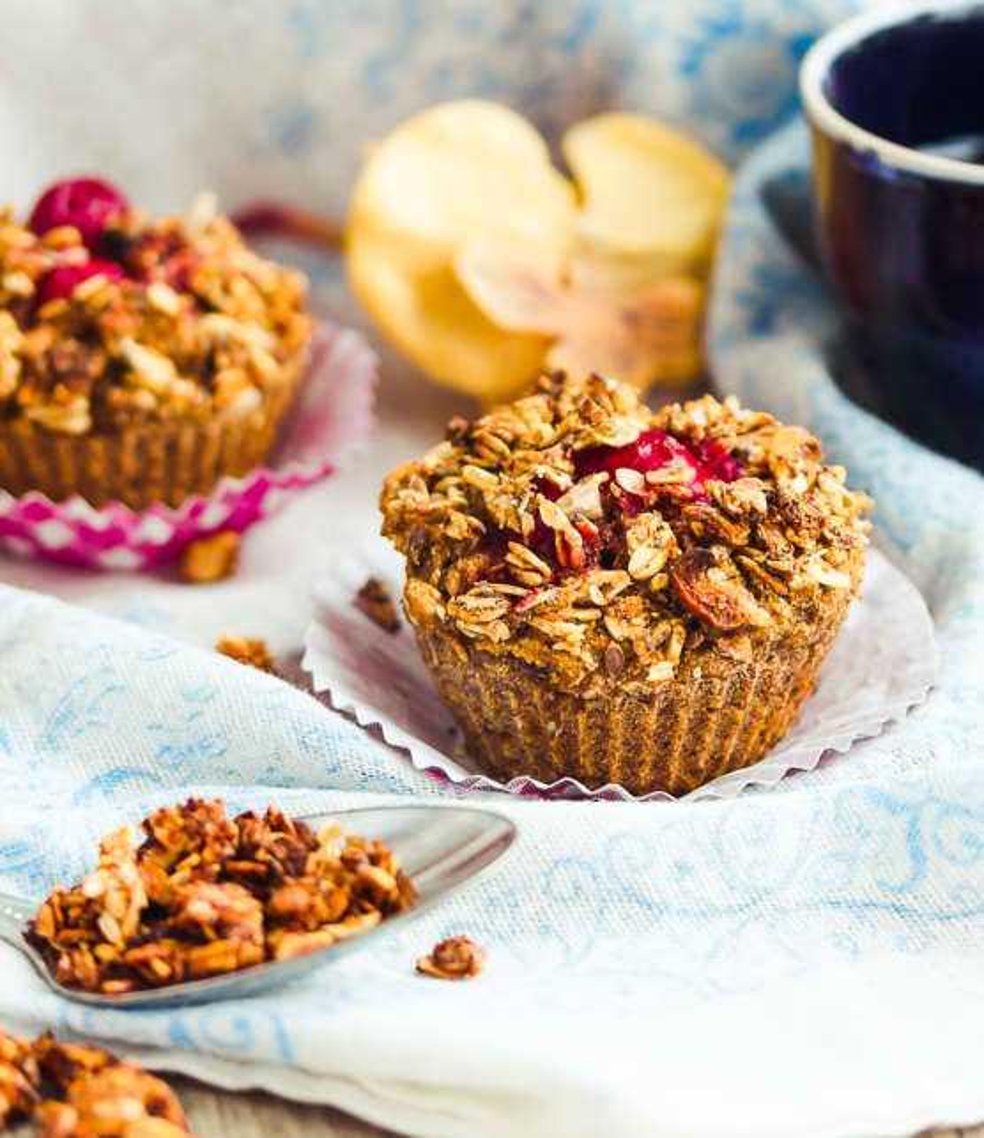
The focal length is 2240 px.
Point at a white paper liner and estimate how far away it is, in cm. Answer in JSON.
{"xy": [430, 737], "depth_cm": 35.0}
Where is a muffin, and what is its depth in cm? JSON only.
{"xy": [625, 583], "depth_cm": 31.7}
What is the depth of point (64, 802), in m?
0.325
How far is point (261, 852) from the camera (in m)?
0.294
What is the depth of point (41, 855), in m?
0.312
